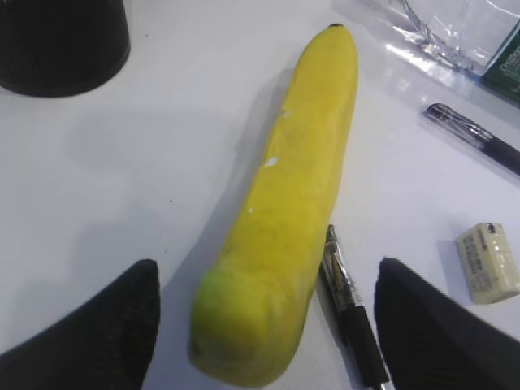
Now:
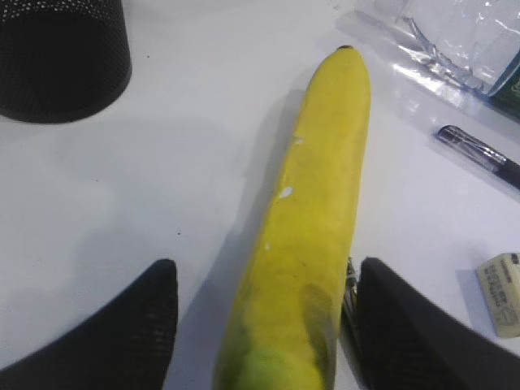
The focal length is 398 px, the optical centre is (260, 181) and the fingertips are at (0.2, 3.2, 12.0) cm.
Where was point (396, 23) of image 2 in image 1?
[390, 4]
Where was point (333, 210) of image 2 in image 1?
[316, 177]
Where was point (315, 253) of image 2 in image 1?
[295, 216]
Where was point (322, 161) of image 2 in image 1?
[307, 133]
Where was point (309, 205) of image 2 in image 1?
[292, 173]
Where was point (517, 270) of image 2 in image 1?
[493, 238]
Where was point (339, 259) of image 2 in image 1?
[318, 222]
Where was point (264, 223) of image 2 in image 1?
[249, 189]
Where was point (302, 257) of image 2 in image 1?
[282, 219]
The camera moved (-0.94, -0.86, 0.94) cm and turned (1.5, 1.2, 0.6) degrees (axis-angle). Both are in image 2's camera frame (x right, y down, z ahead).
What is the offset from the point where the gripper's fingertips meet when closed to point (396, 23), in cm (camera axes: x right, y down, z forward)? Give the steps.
Same point in image 1: (390, 4)
Lens distortion: small
With the camera's turn undone = (390, 4) rotated by (-1.5, -1.2, -0.6) degrees = (378, 16)
Shift in x = 378 - 396 = -18 px
Pixels from centre = 378 - 260 = 118 px
Depth = (focal length · move right - pixels from centre · move ahead) / shift = (398 · (-0.94) - 118 · 0.94) / (-18) = (-374.12 - 110.92) / (-18) = -485.04 / (-18) = 26.9 cm
Right of the camera = (x - centre x) · depth / focal length = (396 - 260) · 26.9 / 398 = 9.2 cm
Down from the camera = (y - centre y) · depth / focal length = (23 - 181) · 26.9 / 398 = -10.7 cm
From the fingertips = (right, down, depth) - fingertips = (9.2, -10.7, 26.9) - (0.2, 3.2, 12.0) = (9.0, -13.9, 14.9) cm
Between the fingers? no
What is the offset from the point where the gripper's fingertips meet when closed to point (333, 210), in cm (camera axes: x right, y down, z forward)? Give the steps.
Same point in image 1: (316, 177)
Lens distortion: small
With the camera's turn undone = (316, 177) rotated by (-1.5, -1.2, -0.6) degrees = (308, 187)
Shift in x = 308 - 333 = -25 px
Pixels from centre = 308 - 260 = 48 px
Depth = (focal length · move right - pixels from centre · move ahead) / shift = (398 · (-0.94) - 48 · 0.94) / (-25) = (-374.12 - 45.12) / (-25) = -419.24 / (-25) = 16.8 cm
Right of the camera = (x - centre x) · depth / focal length = (333 - 260) · 16.8 / 398 = 3.1 cm
Down from the camera = (y - centre y) · depth / focal length = (210 - 181) · 16.8 / 398 = 1.2 cm
From the fingertips = (right, down, depth) - fingertips = (3.1, 1.2, 16.8) - (0.2, 3.2, 12.0) = (2.9, -2.0, 4.8) cm
Between the fingers? no
